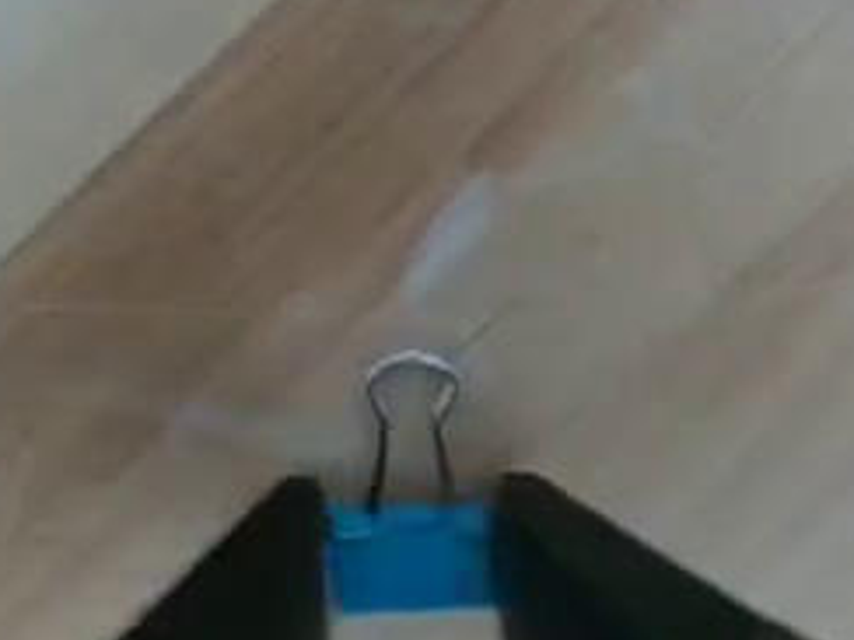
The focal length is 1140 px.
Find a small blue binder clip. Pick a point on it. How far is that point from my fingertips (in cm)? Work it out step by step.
Where the fingertips would meet: pixel (401, 514), depth ≈ 11.0 cm
Small blue binder clip: pixel (407, 547), depth ≈ 10.6 cm
Forward = object depth - fingertip depth = 10.6 - 11.0 = -0.4 cm
Right of the fingertips ≈ 0.0 cm
Down from the fingertips ≈ 0.2 cm
Total distance = sqrt(forward^2 + right^2 + down^2) = sqrt((-0.4)^2 + 0.0^2 + 0.2^2) = 0.4 cm
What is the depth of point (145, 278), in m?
0.099
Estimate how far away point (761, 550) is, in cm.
11.2
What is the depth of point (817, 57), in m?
0.097
